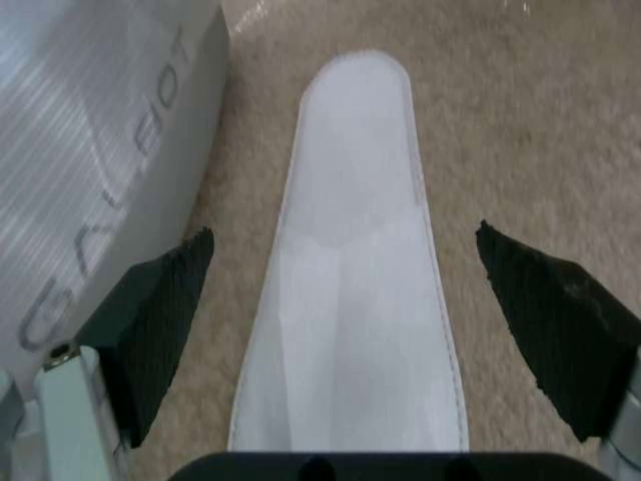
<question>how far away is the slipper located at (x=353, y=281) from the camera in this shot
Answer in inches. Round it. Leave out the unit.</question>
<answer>7</answer>
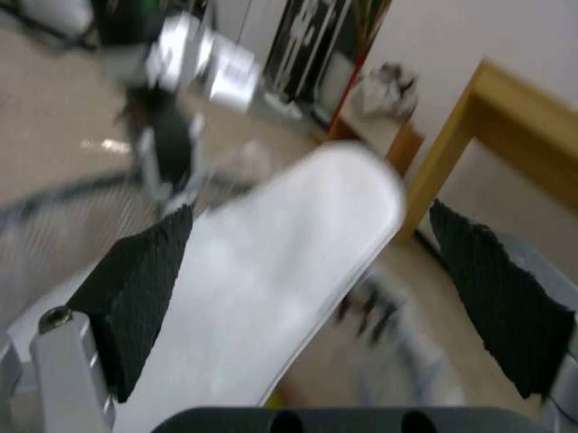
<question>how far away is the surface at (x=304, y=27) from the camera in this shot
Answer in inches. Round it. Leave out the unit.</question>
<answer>98</answer>
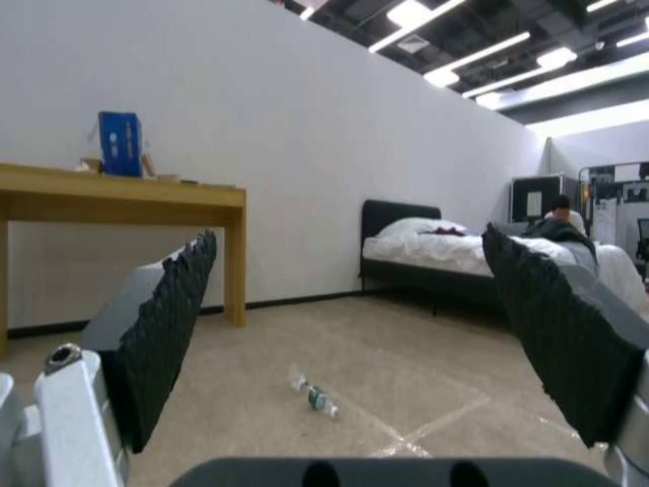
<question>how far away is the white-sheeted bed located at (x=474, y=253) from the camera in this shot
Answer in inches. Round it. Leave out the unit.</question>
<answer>104</answer>
